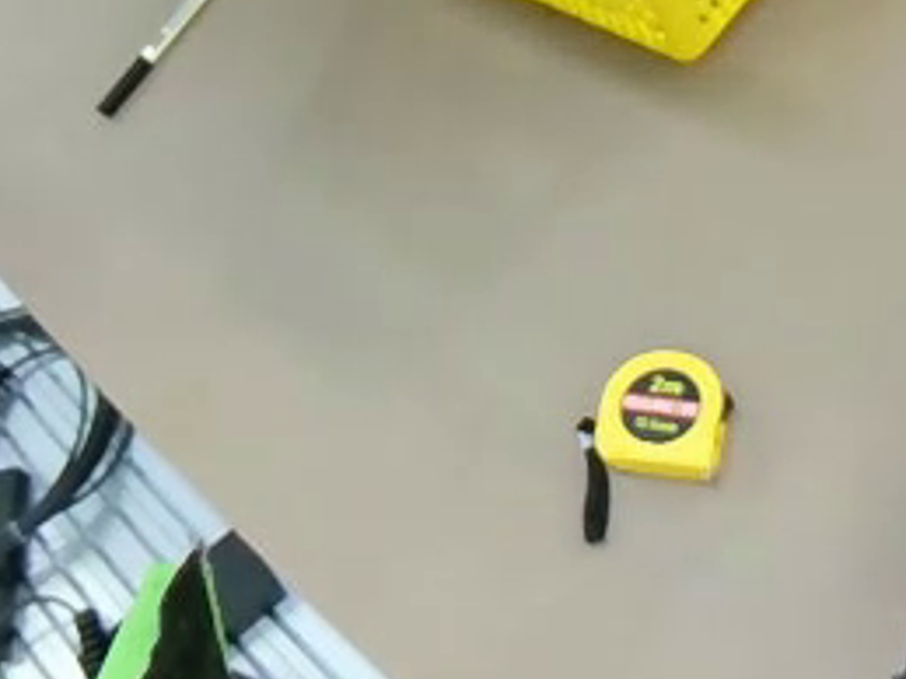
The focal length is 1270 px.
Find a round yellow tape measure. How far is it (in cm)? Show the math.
Location: (666, 404)
Opposite edges: (589, 464), (724, 389)
Span in pixels = √((724 - 589)² + (464 - 389)²) = 154 px
Physical span ≈ 7.4 cm
Distance = focal length × physical span / span in pixels = 1270 × 7.4 / 154 = 61.0 cm
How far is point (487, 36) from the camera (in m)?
0.788
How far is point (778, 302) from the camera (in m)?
0.621
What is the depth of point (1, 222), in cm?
84.0
